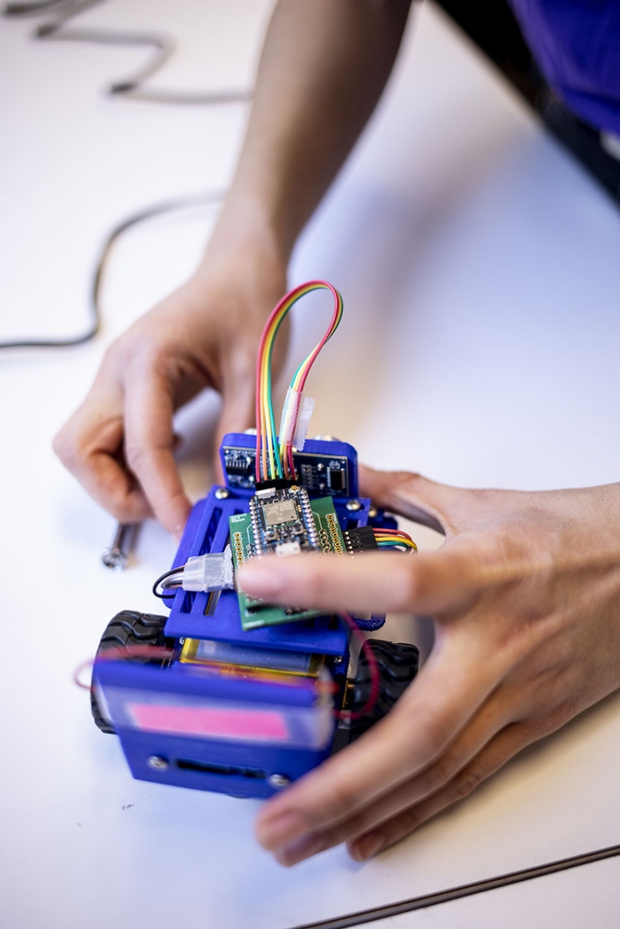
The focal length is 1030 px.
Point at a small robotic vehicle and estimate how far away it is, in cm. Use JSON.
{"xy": [247, 649], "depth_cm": 31.0}
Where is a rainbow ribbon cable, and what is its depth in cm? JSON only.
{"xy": [294, 401], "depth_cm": 32.9}
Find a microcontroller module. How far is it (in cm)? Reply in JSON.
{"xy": [282, 539], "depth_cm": 31.6}
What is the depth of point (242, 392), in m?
0.412
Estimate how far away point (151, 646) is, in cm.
31.9
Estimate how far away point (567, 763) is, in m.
0.325
